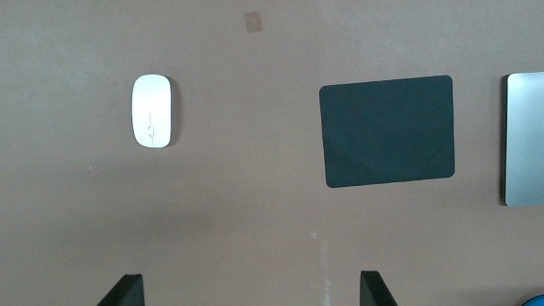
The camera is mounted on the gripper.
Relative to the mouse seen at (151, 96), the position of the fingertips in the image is lower.
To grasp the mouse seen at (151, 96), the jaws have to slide left.
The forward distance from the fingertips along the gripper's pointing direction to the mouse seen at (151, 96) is 0.399m.
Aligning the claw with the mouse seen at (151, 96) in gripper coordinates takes 0.180m to the left and 0.095m up.
